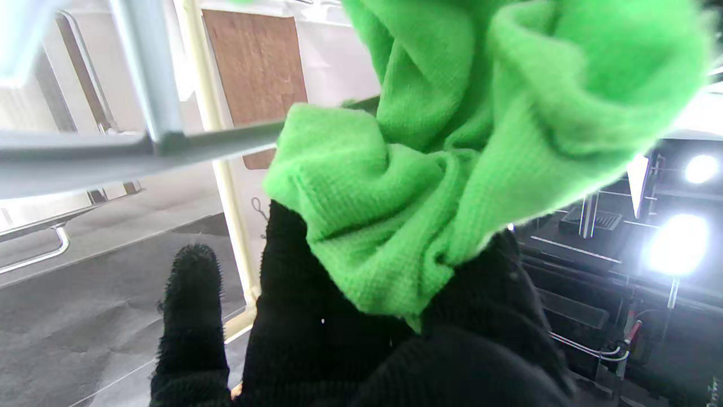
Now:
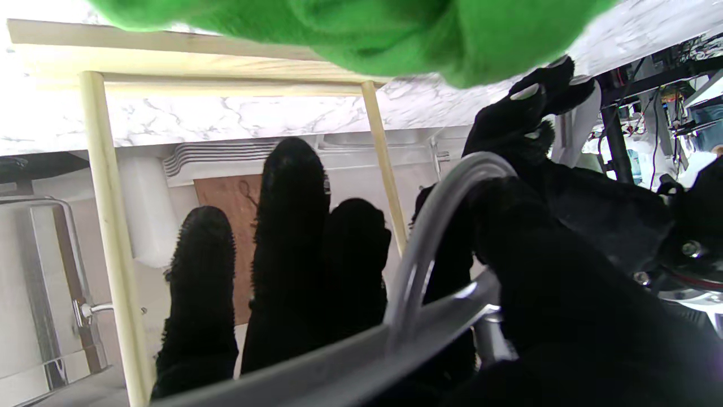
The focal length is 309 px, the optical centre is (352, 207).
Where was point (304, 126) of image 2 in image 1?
out of view
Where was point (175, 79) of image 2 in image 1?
out of view
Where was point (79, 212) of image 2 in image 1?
[86, 29]
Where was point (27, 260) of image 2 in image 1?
[42, 75]
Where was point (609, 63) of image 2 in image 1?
out of view
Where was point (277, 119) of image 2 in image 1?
out of view
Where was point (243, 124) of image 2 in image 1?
out of view
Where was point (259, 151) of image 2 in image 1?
out of view
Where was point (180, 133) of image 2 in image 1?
out of view
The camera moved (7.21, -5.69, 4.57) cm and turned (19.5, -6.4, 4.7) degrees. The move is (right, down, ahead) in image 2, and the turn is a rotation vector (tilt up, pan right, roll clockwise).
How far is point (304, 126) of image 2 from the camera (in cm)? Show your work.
Same point in image 1: out of view, so can't triangulate
Depth by eye ≈ 52.5 cm
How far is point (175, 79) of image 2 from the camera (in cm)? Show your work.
Same point in image 1: out of view, so can't triangulate
Depth by eye ≈ 25.5 cm
